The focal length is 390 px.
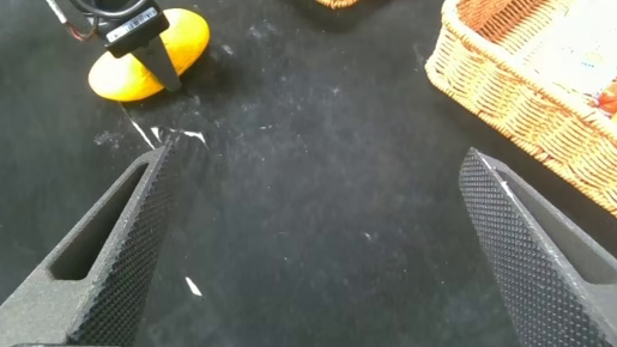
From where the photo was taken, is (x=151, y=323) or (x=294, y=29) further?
(x=294, y=29)

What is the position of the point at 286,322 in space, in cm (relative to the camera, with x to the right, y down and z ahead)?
(-1.6, 10.6, 27.3)

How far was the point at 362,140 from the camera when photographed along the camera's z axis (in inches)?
13.23

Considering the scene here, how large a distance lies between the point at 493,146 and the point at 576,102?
7.2 centimetres

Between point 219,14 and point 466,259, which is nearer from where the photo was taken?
point 466,259

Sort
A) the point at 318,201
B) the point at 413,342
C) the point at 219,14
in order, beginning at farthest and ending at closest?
the point at 219,14
the point at 318,201
the point at 413,342

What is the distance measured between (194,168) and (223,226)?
2.45 inches

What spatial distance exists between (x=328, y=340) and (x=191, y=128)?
217 millimetres

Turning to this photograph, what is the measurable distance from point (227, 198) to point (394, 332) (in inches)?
6.42

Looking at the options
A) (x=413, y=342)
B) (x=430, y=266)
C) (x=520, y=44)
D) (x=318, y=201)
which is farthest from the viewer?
(x=520, y=44)

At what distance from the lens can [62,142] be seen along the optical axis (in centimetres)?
35.3

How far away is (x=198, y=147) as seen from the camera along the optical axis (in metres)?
0.344

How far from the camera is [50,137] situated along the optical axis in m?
0.358

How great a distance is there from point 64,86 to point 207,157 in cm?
18.3

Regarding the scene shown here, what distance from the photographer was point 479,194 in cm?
11.4

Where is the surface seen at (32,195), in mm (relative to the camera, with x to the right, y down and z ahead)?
(-244, 20, 330)

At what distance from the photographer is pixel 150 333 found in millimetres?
274

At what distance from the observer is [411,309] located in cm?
27.2

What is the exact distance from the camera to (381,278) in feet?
0.930

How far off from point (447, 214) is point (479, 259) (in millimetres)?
39

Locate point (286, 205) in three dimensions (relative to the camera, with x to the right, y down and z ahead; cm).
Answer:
(-1.8, 2.6, 31.4)

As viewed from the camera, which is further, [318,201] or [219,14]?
[219,14]

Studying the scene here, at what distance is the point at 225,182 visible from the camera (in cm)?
32.7
